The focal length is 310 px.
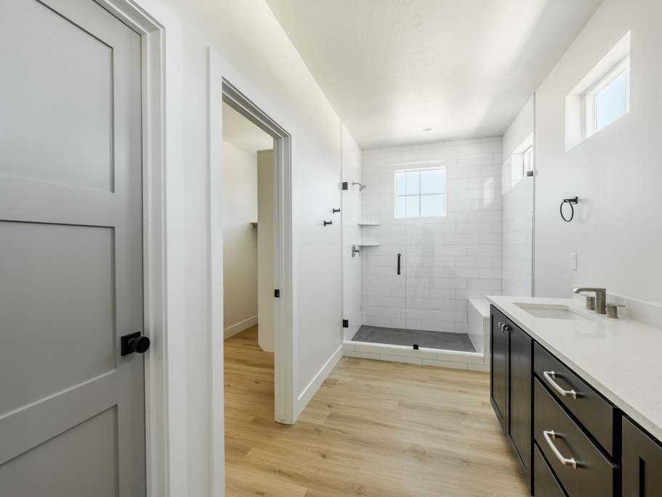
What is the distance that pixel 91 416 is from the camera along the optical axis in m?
0.87

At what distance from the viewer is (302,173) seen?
7.61 feet

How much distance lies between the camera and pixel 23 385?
72 cm

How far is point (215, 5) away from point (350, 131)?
2486 mm

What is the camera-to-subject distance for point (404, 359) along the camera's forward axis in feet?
10.7

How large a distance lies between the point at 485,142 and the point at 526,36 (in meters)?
1.92

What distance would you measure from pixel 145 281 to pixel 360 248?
2916 mm

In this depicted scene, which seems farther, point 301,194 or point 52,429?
point 301,194

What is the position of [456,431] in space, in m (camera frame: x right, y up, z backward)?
(0.83, -1.22, -2.06)

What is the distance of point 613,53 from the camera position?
1.69 meters

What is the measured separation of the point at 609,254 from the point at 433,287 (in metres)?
1.93

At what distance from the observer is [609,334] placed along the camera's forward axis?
1279 millimetres

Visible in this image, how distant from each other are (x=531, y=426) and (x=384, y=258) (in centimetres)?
239

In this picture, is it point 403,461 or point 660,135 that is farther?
point 403,461

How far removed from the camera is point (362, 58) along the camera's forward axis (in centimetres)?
226

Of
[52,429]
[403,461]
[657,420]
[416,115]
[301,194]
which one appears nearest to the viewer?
[657,420]

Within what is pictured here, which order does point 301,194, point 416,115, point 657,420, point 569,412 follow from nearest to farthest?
point 657,420
point 569,412
point 301,194
point 416,115

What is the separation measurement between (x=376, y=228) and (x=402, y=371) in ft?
5.29

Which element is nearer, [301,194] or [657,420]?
[657,420]

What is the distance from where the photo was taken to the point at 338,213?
3191 millimetres

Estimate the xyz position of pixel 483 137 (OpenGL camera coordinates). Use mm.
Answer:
(1883, 1368, -3808)

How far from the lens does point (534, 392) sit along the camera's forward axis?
4.49ft

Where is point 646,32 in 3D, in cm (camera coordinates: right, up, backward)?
(143, 98, -142)
